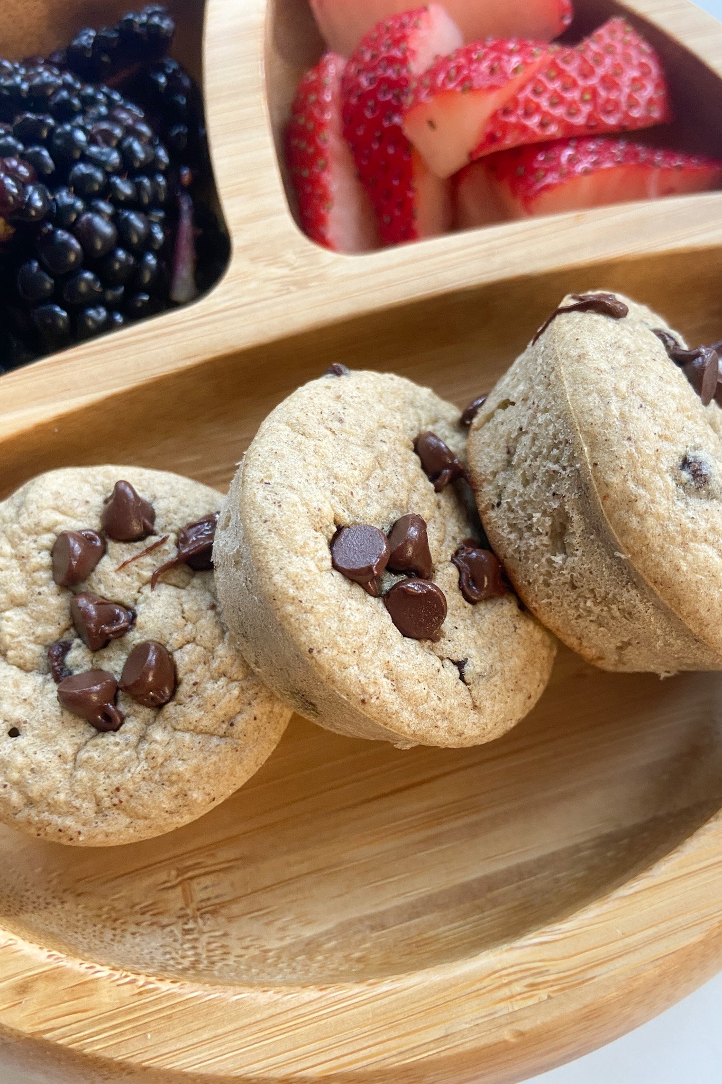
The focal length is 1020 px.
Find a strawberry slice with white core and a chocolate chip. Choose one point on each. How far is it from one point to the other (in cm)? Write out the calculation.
Strawberry slice with white core: at (327, 164), depth ≈ 15.8 cm
Chocolate chip: at (589, 306), depth ≈ 12.1 cm
Gap in the image plane ≈ 4.5 cm
Depth gap = 15.8 - 12.1 = 3.7 cm
Total distance = sqrt(gap in the image plane^2 + depth gap^2) = sqrt(4.5^2 + 3.7^2) = 5.8 cm
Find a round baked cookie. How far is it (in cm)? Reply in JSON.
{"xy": [373, 622], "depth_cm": 11.1}
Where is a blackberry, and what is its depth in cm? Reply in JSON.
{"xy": [119, 44], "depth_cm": 15.5}
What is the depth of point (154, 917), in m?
0.130
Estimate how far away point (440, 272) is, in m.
0.147
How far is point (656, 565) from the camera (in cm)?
11.0
